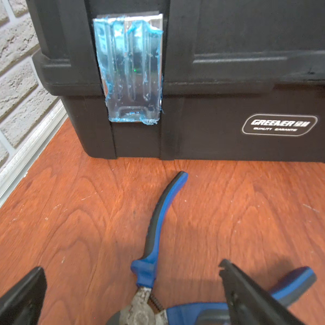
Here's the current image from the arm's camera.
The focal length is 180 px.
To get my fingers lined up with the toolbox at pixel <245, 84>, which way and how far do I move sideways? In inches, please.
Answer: 3.1 inches right
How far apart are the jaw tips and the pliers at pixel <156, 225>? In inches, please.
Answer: 2.8 inches
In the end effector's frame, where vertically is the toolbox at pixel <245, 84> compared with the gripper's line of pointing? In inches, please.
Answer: 3.1 inches up
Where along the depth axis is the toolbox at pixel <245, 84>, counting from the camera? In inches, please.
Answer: 5.1 inches
